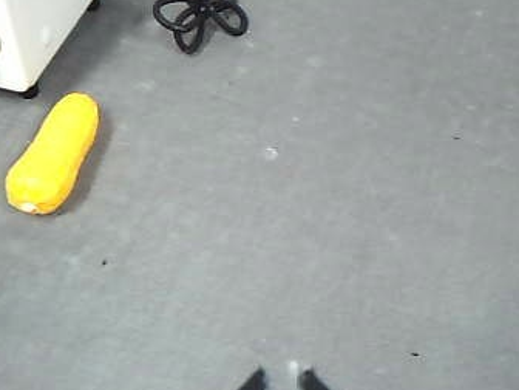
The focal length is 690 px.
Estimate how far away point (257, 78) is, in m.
0.69
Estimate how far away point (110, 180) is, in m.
0.59
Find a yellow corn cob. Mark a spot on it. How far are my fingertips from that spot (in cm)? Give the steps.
Where the fingertips would meet: at (289, 384), depth: about 13.4 cm
Yellow corn cob: at (39, 183), depth: about 53.3 cm
Ahead = object depth - fingertip depth = 53.3 - 13.4 = 39.9 cm
Right of the fingertips: about -19.2 cm
Down from the fingertips: about -7.7 cm
Distance = sqrt(ahead^2 + right^2 + down^2) = sqrt(39.9^2 + (-19.2)^2 + (-7.7)^2) = 44.9 cm
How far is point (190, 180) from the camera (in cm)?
59.9
